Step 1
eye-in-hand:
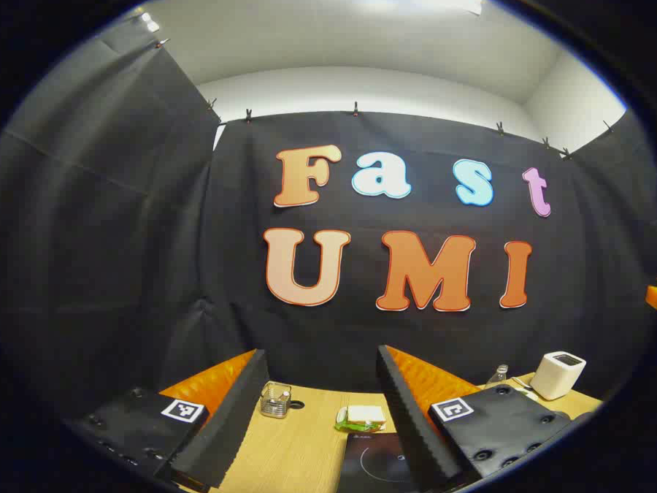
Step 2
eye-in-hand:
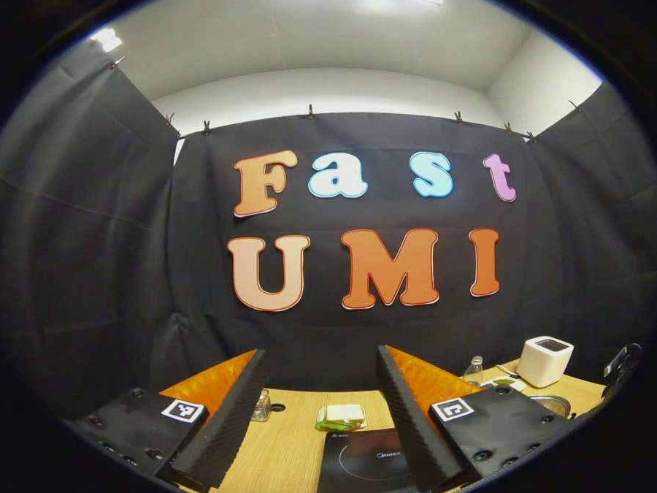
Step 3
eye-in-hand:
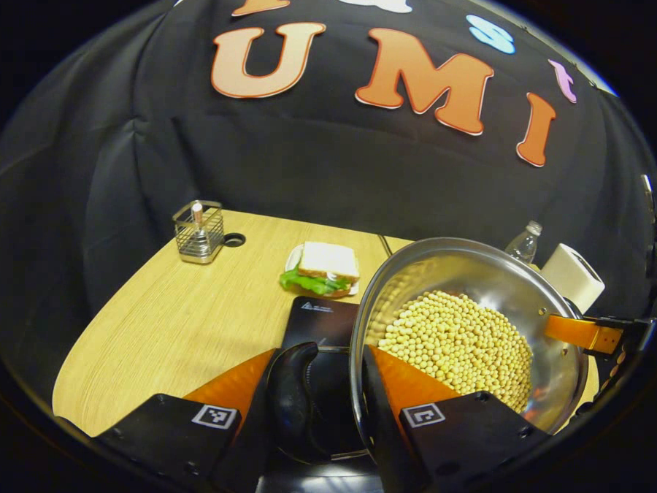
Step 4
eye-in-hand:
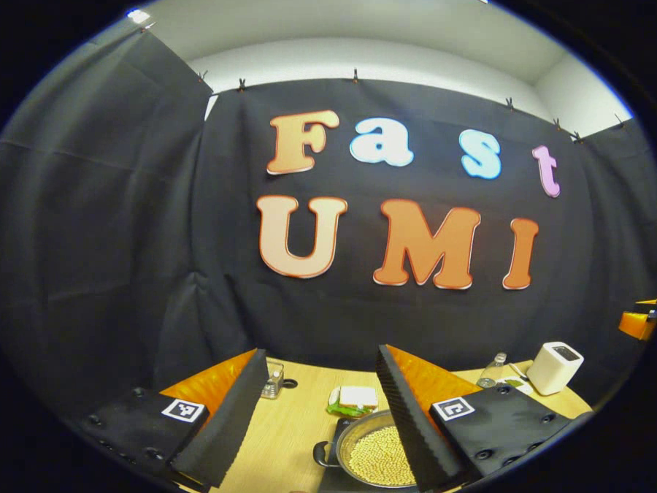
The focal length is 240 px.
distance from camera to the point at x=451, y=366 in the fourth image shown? 693 mm
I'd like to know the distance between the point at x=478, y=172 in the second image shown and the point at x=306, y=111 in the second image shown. 941 mm
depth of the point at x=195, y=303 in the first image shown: 763 mm
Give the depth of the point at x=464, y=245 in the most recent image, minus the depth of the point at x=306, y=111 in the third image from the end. -368 mm
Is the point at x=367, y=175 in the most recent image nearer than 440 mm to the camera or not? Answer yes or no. no
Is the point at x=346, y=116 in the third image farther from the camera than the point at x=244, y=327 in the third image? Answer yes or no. yes
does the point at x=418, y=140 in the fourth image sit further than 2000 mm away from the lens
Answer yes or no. no
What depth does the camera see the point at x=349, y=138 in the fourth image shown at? 715 mm
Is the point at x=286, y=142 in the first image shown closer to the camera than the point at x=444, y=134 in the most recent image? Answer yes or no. no
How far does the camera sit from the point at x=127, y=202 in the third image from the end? 583 mm
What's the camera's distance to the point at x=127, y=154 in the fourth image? 555 mm
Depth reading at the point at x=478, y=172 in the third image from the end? 868 mm
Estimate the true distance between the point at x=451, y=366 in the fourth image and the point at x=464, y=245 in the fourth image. 522 mm
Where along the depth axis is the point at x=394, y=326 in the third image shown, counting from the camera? 169 mm
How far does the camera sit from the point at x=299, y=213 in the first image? 878 mm
